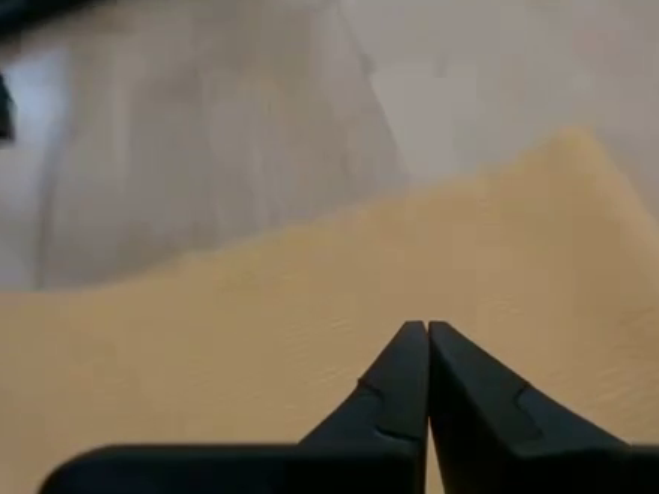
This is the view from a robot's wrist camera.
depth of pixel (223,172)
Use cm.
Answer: Approximately 24.7 cm.
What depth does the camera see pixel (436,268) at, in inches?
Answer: Roughly 7.2 in.
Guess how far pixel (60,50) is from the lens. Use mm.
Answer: Estimated at 364 mm.
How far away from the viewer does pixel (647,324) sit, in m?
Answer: The camera is 0.148 m from pixel (647,324).
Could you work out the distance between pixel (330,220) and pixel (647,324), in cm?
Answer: Best guess: 12.6 cm.
